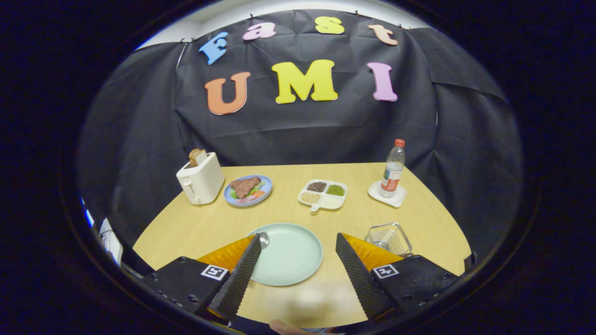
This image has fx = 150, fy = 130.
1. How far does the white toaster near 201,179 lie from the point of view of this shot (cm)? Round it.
44
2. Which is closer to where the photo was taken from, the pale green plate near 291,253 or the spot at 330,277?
spot at 330,277
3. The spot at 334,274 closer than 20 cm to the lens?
no
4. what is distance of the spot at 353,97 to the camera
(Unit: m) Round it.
0.74
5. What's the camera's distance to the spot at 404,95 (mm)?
658
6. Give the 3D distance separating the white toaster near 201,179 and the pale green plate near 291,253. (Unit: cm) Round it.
40
